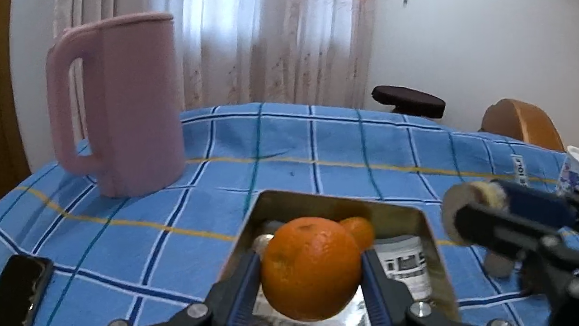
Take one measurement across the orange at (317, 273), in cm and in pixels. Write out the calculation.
Real size ~ 4.5 cm
Endpoints: (317, 216), (317, 321)
Size in the image = 321 - 216 = 105 px
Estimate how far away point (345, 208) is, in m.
0.24
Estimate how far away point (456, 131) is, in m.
0.43
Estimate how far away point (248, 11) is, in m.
1.08
